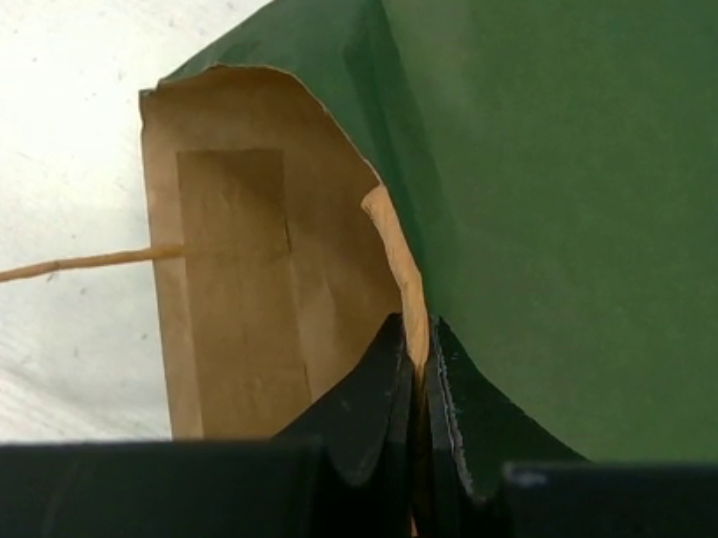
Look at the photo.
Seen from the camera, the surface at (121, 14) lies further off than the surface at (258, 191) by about 0.05 m.
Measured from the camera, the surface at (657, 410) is 0.27 m away.
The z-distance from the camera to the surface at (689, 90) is 0.31 m.
